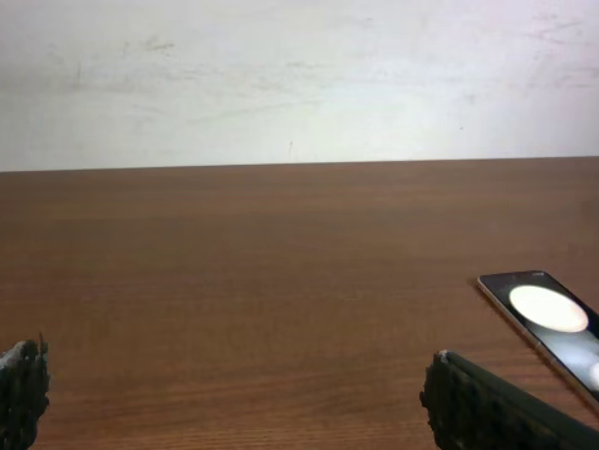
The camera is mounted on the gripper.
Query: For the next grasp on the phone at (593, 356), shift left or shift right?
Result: right
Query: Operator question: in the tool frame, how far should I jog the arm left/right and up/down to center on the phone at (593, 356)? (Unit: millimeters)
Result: right by 263 mm, down by 148 mm
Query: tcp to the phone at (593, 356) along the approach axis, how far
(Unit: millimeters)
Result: around 159 mm
